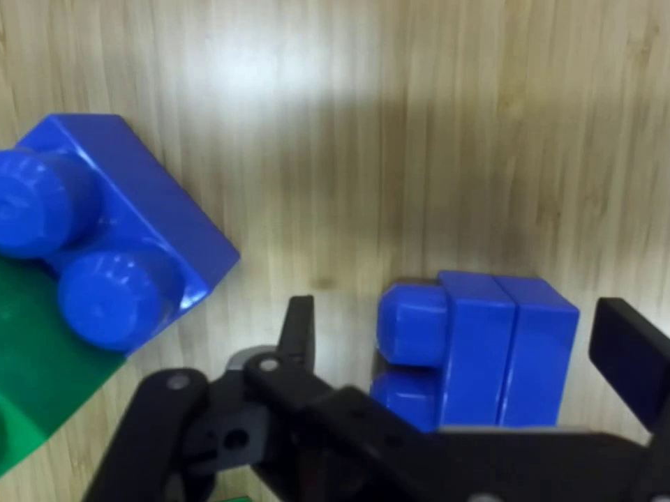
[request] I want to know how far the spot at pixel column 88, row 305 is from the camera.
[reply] around 129 mm
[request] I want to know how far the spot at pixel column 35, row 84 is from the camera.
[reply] around 171 mm
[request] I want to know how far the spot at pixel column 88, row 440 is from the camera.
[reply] around 207 mm
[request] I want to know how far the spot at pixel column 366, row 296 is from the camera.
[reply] around 185 mm
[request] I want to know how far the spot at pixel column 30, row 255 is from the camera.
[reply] around 130 mm
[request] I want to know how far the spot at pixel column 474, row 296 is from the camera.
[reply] around 153 mm
